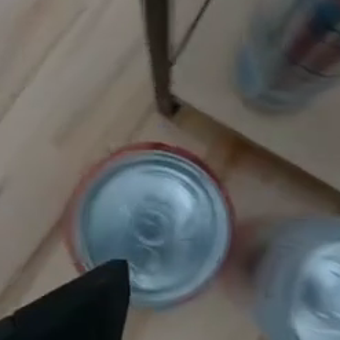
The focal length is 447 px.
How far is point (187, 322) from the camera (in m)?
0.280
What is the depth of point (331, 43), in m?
0.148
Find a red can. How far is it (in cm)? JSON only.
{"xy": [152, 223], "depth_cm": 15.9}
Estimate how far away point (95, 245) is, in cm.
15.7
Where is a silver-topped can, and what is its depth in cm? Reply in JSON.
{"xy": [332, 292], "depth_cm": 17.1}
